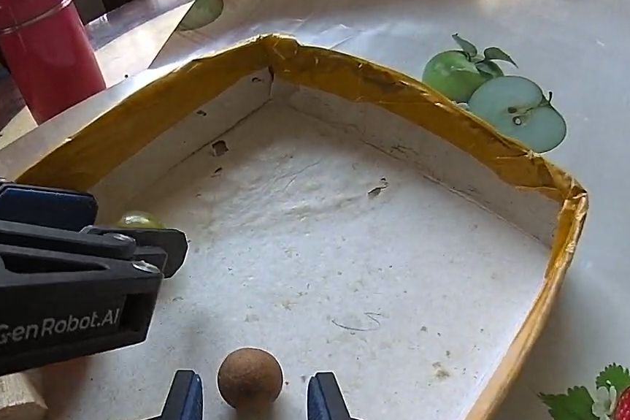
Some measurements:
The distance between the lens and the brown round fruit at (248, 374) is 5.5 in.
The brown round fruit at (248, 374) is roughly 0.8 in across.
